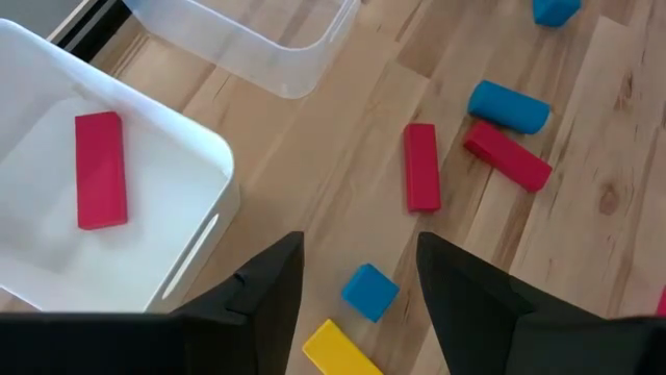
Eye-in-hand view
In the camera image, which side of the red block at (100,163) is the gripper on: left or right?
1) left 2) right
2)
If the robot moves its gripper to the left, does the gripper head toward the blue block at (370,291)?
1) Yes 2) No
2)
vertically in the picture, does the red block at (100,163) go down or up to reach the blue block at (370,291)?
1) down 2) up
1)
